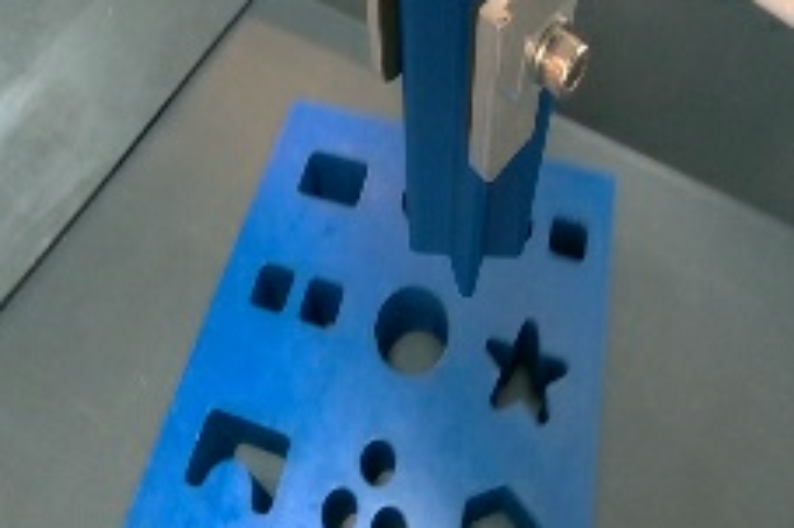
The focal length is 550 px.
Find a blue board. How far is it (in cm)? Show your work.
Pixel: (309, 463)
Opposite edges: (201, 339), (595, 435)
Span in the image = sqrt((595 - 201)^2 + (435 - 339)^2) = 406 px
Real span ≈ 22.5 cm
Depth = focal length * real span / span in the image = 550 * 22.5 / 406 = 30.5 cm
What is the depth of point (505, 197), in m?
0.178
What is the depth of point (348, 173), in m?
0.381
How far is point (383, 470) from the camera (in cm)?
31.3
